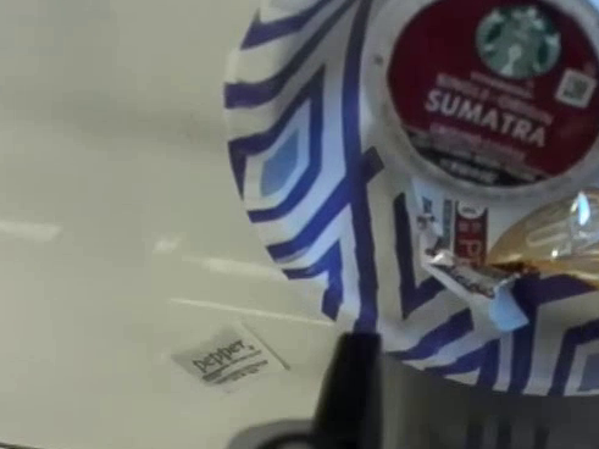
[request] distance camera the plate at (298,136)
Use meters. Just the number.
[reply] 0.202
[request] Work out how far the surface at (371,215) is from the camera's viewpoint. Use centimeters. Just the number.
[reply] 22.8
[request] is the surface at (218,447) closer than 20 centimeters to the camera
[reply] no
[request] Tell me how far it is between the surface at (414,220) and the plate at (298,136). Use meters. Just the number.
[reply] 0.038
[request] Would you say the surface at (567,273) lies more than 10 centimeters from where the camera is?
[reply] yes
